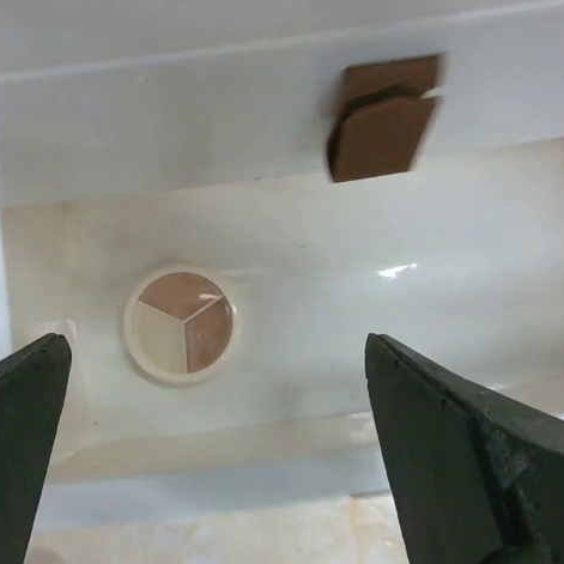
The brown clip @ <383, 109> is how far from the camera? -> 4 in
